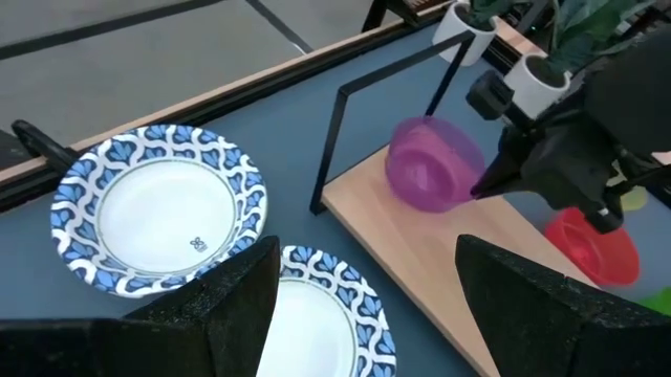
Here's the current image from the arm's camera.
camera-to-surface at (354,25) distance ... 217 cm
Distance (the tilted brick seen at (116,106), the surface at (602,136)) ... No tilted brick in view
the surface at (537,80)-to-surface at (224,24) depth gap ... 128 cm
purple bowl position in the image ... (429,165)
